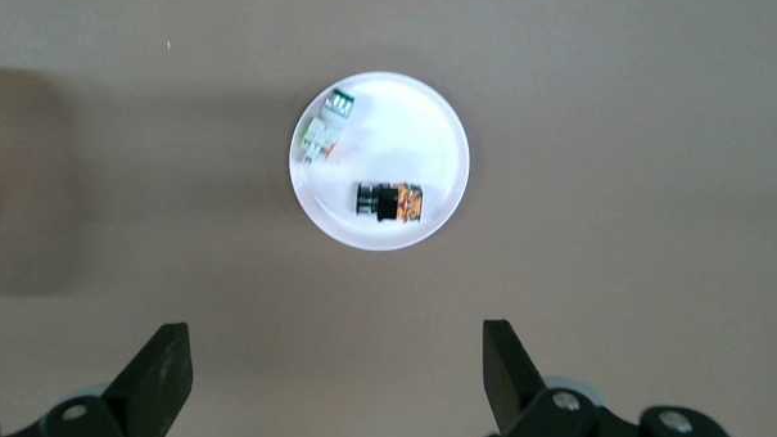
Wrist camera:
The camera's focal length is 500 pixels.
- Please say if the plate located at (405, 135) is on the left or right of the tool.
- The answer is right.
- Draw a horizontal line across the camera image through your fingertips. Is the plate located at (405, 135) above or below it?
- The plate located at (405, 135) appears above the fingertips in the camera image.
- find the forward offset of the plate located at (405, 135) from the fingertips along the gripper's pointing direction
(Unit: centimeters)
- 36.3 cm more.
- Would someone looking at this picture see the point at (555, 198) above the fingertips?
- Yes.
